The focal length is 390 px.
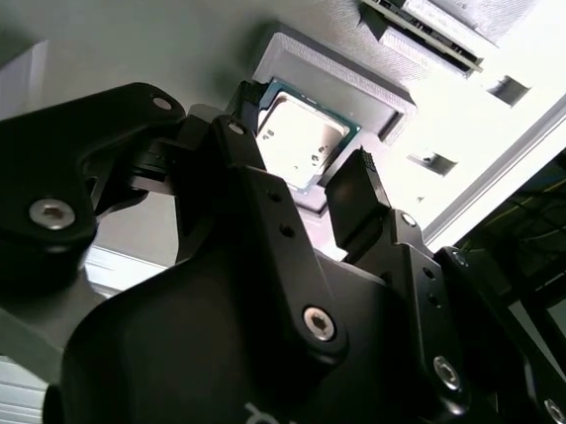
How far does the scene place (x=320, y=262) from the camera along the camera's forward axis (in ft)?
0.30

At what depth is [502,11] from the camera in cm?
13.0

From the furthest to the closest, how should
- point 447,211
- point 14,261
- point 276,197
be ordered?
point 447,211, point 276,197, point 14,261

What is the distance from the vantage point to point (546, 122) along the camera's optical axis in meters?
0.17

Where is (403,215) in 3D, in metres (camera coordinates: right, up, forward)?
(0.039, -0.001, 0.129)

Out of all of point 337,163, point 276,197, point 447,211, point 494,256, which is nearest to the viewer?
point 276,197

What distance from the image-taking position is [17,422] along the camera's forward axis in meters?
0.36

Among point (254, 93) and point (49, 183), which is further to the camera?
point (254, 93)

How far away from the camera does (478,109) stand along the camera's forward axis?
0.531ft

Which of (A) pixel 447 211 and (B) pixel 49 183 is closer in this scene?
(B) pixel 49 183

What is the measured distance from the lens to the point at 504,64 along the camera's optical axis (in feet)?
0.49

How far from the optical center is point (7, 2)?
12.3 centimetres

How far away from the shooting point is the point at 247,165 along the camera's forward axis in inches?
3.95

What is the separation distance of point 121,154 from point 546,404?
0.11m

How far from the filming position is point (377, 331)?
0.08 metres

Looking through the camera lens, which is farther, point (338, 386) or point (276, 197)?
point (276, 197)

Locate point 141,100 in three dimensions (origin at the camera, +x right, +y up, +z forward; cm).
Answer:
(-3.8, 3.0, 10.4)

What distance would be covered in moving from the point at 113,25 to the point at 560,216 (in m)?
1.55

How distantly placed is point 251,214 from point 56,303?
0.133 ft

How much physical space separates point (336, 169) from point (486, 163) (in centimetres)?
7.3

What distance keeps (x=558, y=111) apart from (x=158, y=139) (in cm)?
16.1

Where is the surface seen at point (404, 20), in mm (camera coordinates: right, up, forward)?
(33, 52, 107)

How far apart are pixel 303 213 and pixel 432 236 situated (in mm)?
81
